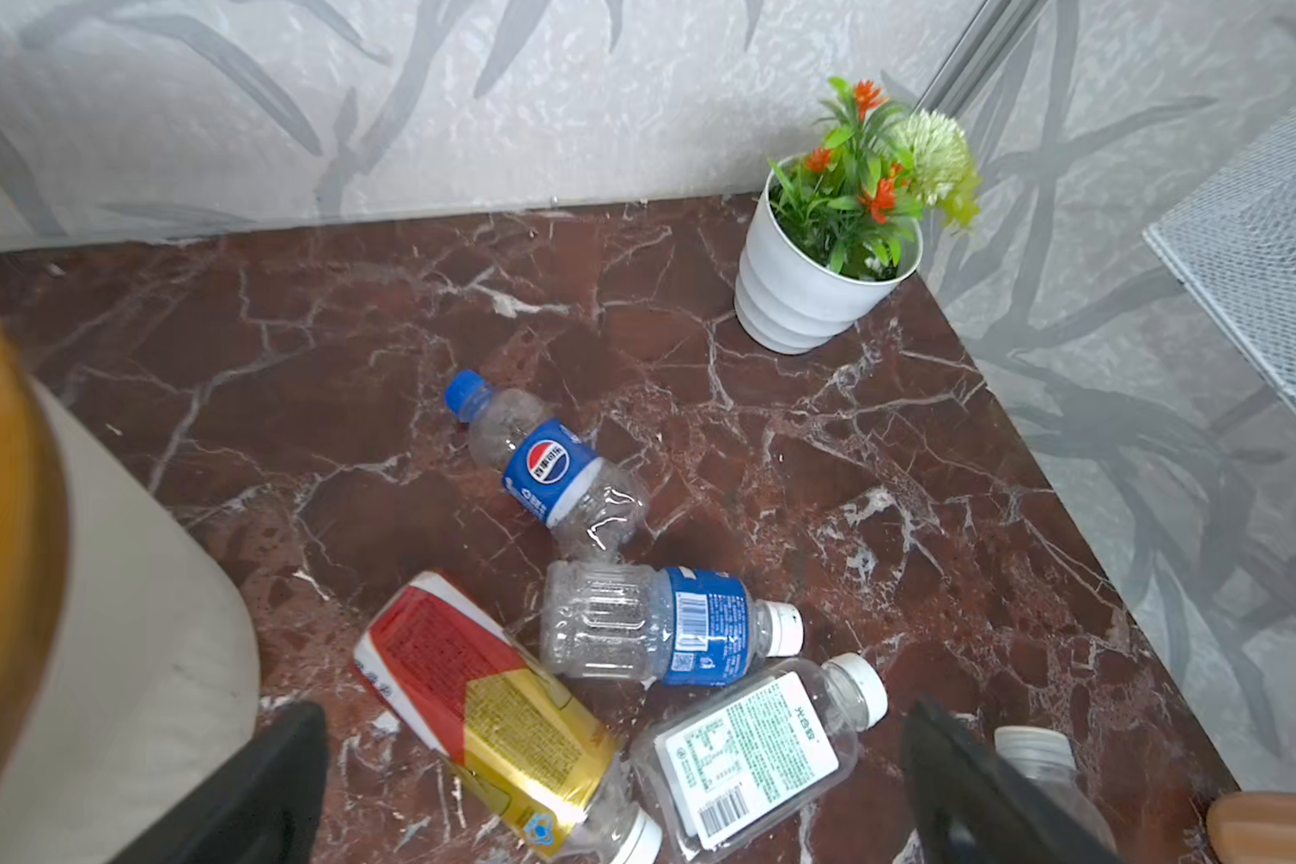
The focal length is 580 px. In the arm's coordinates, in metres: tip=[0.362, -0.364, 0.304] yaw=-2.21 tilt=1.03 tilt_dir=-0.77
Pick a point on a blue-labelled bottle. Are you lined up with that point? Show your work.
Blue-labelled bottle: at (588, 500)
Going straight down, the gripper lands at: (509, 773)
Error right in the image ≈ 0.039 m
Error up in the image ≈ 0.139 m
Image right, in the arm's axes = (cos(yaw), sin(yaw)) = (cos(-2.21), sin(-2.21)) = (-0.597, -0.803)
Image up, in the arm's axes = (-sin(yaw), cos(yaw)) = (0.803, -0.597)
Move = error right × image right + error up × image up = 0.039 × (-0.597, -0.803) + 0.139 × (0.803, -0.597) = (0.088, -0.114) m
New position = tip + move = (0.362, -0.364) + (0.088, -0.114) = (0.450, -0.478) m
Distance to move = √(0.088² + (-0.114)²) = 0.144 m
Lined up (within 0.02 m)? 0.144 ≥ 0.02, so no
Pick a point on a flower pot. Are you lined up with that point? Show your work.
Flower pot: at (800, 303)
Going straight down, the gripper lands at: (509, 773)
Error right in the image ≈ 0.198 m
Error up in the image ≈ 0.292 m
Image right, in the arm's axes = (cos(yaw), sin(yaw)) = (cos(-2.21), sin(-2.21)) = (-0.597, -0.803)
Image up, in the arm's axes = (-sin(yaw), cos(yaw)) = (0.803, -0.597)
Move = error right × image right + error up × image up = 0.198 × (-0.597, -0.803) + 0.292 × (0.803, -0.597) = (0.116, -0.333) m
New position = tip + move = (0.362, -0.364) + (0.116, -0.333) = (0.478, -0.697) m
Distance to move = √(0.116² + (-0.333)²) = 0.353 m
Lined up (within 0.02 m)? 0.353 ≥ 0.02, so no
